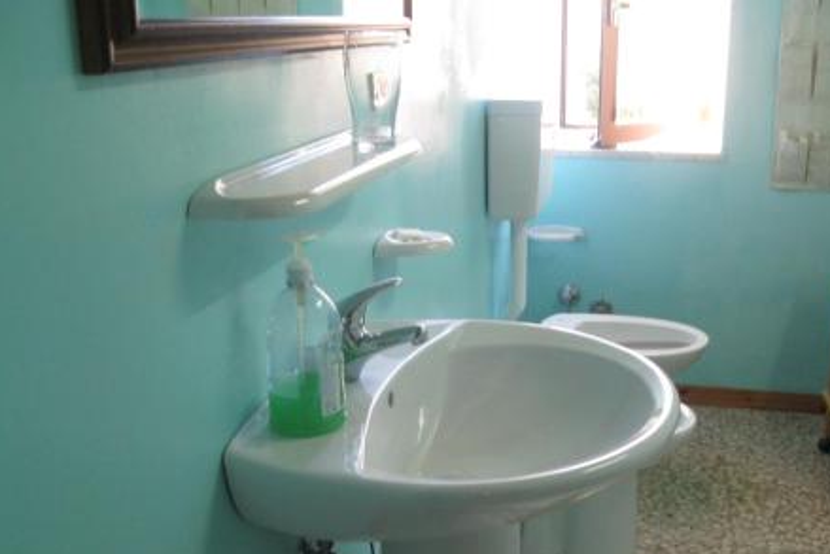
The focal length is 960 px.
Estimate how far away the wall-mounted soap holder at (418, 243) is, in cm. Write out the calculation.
Opposite edges: (374, 243), (454, 243)
Actual size ≈ 14.7 cm
Apparent size = 454 - 374 = 80 px
Depth = focal length · actual size / apparent size = 960 · 14.7 / 80 = 176.4 cm
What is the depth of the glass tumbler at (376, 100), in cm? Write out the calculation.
Opposite edges: (372, 37), (372, 151)
Actual size ≈ 18.3 cm
Apparent size = 151 - 37 = 114 px
Depth = focal length · actual size / apparent size = 960 · 18.3 / 114 = 154.1 cm
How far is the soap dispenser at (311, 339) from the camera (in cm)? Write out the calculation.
Opposite edges: (302, 239), (301, 437)
Actual size ≈ 26.4 cm
Apparent size = √((302 - 301)² + (437 - 239)²) = 198 px
Depth = focal length · actual size / apparent size = 960 · 26.4 / 198 = 128.0 cm
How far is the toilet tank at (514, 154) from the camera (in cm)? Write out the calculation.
Opposite edges: (514, 100), (513, 221)
Actual size ≈ 34.1 cm
Apparent size = √((514 - 513)² + (221 - 100)²) = 121 px
Depth = focal length · actual size / apparent size = 960 · 34.1 / 121 = 270.5 cm
